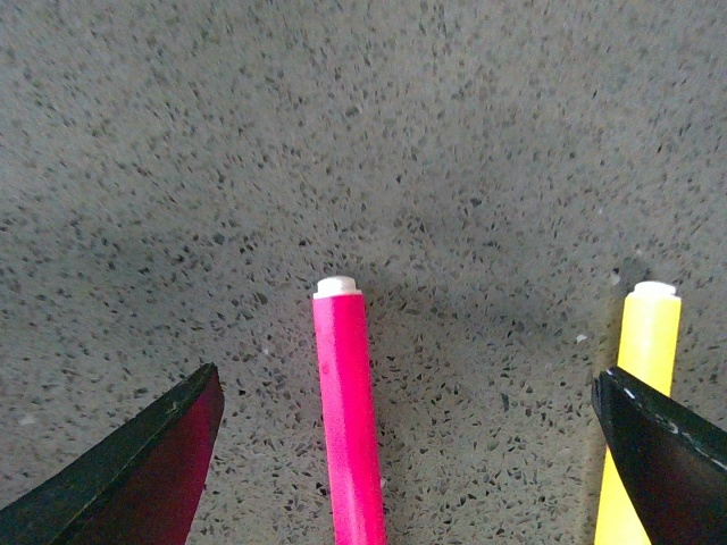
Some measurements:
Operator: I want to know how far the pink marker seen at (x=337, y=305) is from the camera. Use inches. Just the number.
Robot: 4.9
